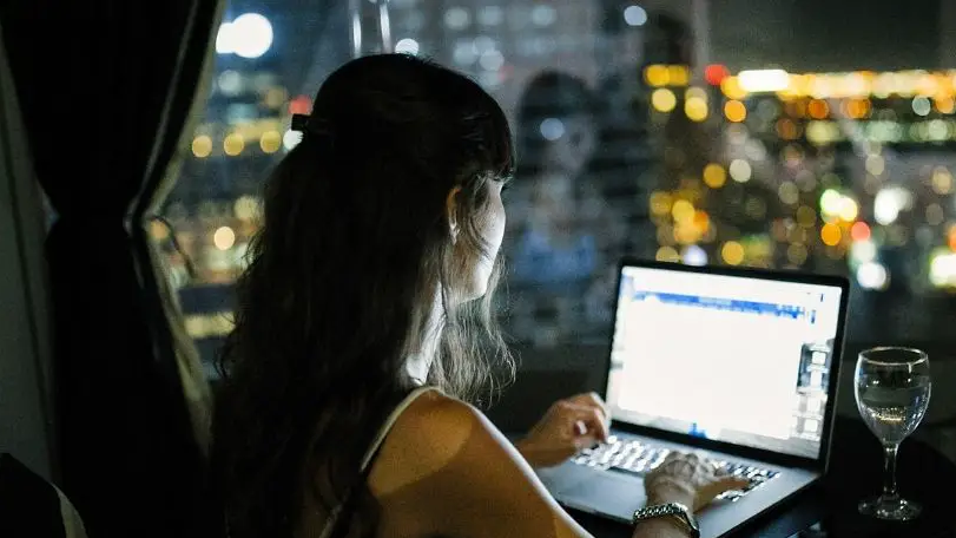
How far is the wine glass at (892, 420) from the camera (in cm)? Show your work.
Endpoints: (892, 346), (892, 521)
Actual size ≈ 22.2 cm
Size in the image = 521 − 346 = 175 px
Focal length ≈ 1100 px
Distance from the camera = focal length × actual size ÷ size in the image = 1100 × 22.2 ÷ 175 = 139.5 cm
